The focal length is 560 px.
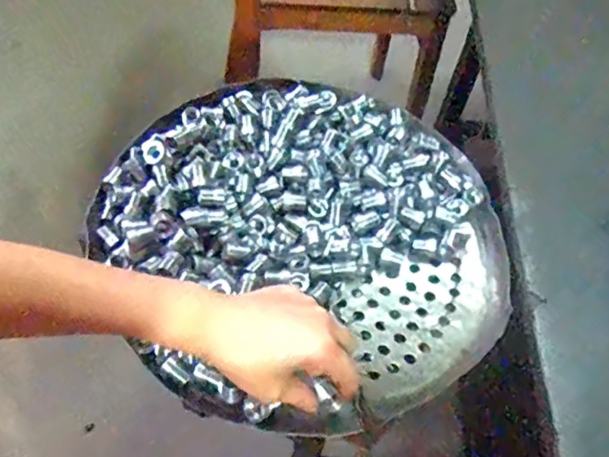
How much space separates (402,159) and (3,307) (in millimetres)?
413

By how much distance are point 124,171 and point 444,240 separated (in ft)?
1.052

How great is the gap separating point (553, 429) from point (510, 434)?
31mm

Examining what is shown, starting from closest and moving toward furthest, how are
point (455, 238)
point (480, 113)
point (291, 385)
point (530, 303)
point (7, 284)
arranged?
point (7, 284)
point (291, 385)
point (530, 303)
point (455, 238)
point (480, 113)

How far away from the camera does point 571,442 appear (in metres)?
0.419

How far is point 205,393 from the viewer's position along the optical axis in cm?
43.7

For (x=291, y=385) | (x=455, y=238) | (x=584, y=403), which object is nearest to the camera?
(x=291, y=385)

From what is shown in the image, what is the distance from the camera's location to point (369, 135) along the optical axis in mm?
607

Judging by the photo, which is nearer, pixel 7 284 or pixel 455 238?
pixel 7 284

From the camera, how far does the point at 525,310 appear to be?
487mm

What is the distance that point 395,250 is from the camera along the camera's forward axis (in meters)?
0.554

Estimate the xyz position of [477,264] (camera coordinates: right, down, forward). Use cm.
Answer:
(17.3, 3.6, 56.4)

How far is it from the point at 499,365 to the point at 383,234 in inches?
6.37

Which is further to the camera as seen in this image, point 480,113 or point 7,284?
point 480,113

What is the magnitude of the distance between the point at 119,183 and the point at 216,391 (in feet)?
0.733

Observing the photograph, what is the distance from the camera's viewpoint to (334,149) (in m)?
0.589

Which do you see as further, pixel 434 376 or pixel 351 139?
pixel 351 139

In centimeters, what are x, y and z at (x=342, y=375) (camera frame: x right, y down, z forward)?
(2.7, 10.3, 39.5)

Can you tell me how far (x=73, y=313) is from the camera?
12.86 inches

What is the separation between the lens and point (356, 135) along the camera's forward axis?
607mm

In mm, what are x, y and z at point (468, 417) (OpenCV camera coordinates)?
(127, 146, 436)

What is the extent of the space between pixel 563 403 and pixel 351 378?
6.72 inches

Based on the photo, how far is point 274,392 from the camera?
1.280 feet
